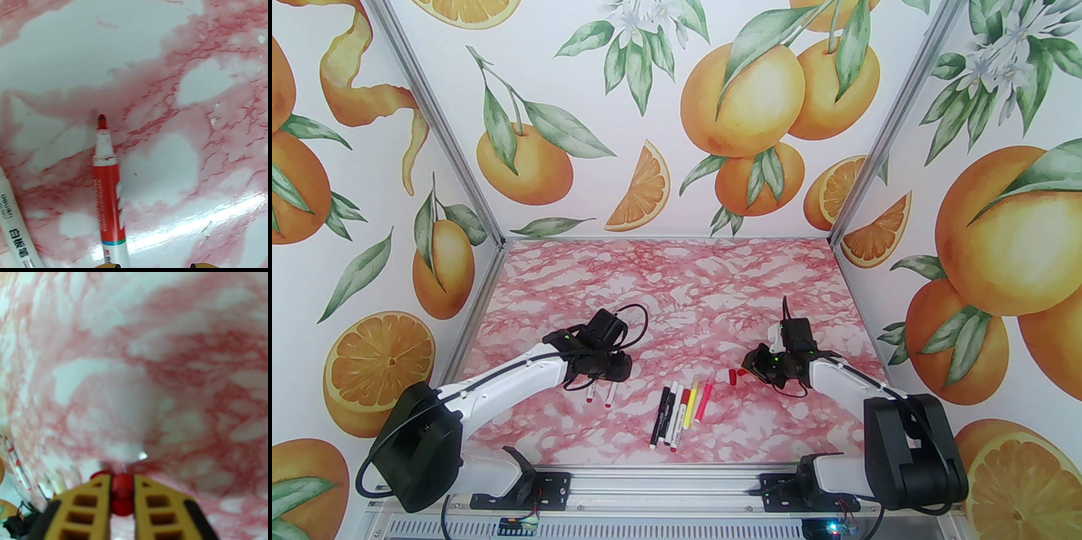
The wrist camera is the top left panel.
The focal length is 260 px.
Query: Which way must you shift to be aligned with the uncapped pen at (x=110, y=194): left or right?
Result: left
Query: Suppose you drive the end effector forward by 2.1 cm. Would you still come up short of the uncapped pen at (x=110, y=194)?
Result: yes
